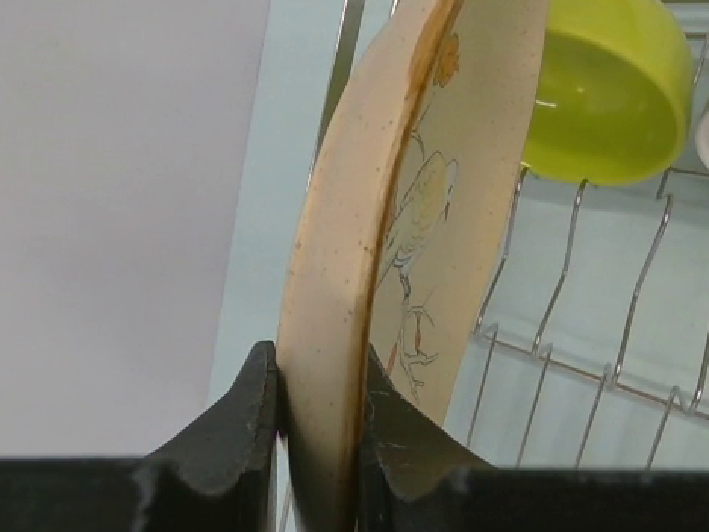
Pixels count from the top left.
Compute the depth of pixel (155, 434) in camera coordinates. Answer in millimetres. Roughly is fine. Just the number. -> 488
Distance of pixel (574, 111) relative to pixel (179, 378) (millimetres)? Roughly is fine. Just the number. -> 366
Are the camera and pixel (93, 176) more than 600 mm apart? Yes or no? -> no
Which of these two is further from the camera: pixel (179, 378), pixel (103, 328)? -> pixel (179, 378)
dist pixel (262, 175) to pixel (93, 176) (millimetres)? Roughly is fine. Just the number. -> 136
Check whether pixel (262, 175) lies at a greater depth than pixel (312, 488). Yes or no? -> yes
